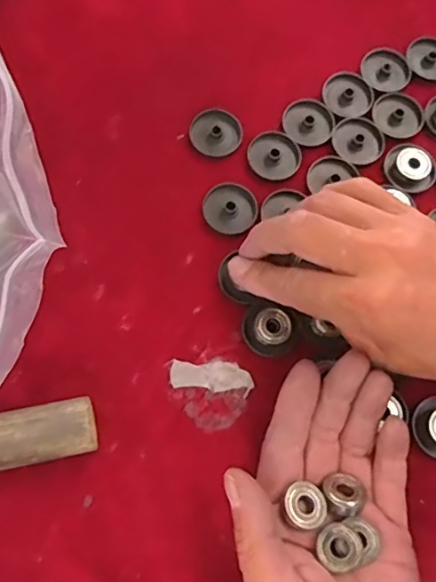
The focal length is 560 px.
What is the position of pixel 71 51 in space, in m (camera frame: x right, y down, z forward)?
(-0.100, -0.163, 0.374)

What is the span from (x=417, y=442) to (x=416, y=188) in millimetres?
154

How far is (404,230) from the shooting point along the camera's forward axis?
0.276 m

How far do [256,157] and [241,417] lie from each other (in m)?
0.161

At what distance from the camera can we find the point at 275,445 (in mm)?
288

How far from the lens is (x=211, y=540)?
0.986 feet

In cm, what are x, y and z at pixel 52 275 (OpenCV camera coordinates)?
(-9.8, -0.9, 32.8)

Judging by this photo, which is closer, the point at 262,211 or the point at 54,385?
the point at 54,385

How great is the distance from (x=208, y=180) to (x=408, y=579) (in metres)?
0.242

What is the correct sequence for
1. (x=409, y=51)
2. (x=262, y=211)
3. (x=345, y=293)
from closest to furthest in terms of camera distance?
(x=345, y=293)
(x=262, y=211)
(x=409, y=51)

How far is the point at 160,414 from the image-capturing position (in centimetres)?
31.6

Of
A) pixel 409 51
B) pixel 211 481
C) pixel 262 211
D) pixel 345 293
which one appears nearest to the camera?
pixel 345 293

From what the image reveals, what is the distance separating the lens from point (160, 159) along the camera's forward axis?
359 mm

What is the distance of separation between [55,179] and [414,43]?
26.1cm

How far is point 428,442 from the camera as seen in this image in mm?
317

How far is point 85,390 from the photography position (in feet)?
1.026

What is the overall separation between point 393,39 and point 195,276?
220 millimetres

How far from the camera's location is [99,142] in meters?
0.358

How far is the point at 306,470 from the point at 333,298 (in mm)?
90

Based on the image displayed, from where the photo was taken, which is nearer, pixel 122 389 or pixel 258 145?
pixel 122 389

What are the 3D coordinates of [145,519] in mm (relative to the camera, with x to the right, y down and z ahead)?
(-39, 122, 300)

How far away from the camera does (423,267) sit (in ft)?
0.870

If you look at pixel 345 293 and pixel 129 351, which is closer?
pixel 345 293
